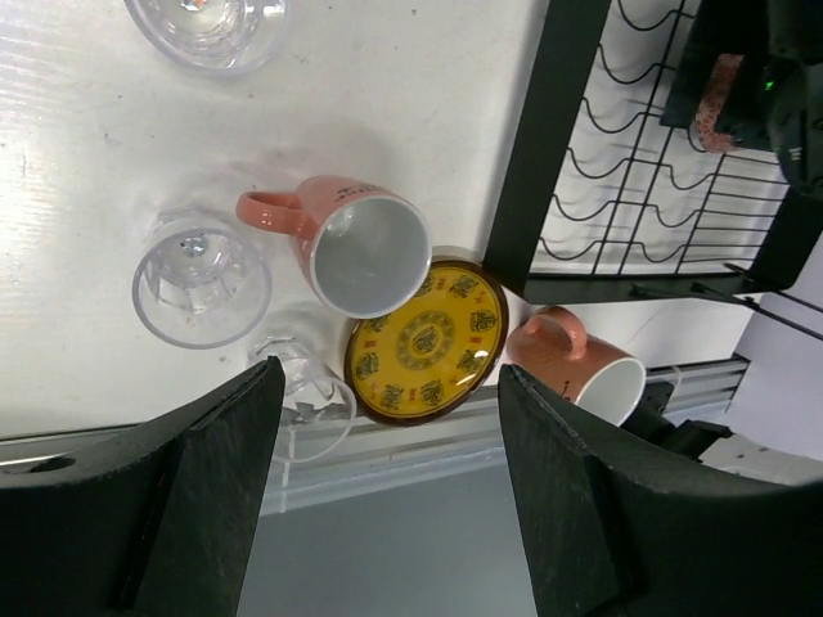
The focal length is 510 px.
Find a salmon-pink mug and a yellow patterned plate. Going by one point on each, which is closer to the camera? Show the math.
Salmon-pink mug: pixel (361, 238), depth ≈ 28.7 cm
Yellow patterned plate: pixel (418, 359), depth ≈ 42.2 cm
Comparison: 28.7 < 42.2
Closer to the camera: salmon-pink mug
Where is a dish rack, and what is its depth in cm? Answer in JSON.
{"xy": [619, 211], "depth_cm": 43.5}
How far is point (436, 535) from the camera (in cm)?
54.9
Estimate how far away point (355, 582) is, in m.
0.517
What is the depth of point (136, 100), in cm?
25.6
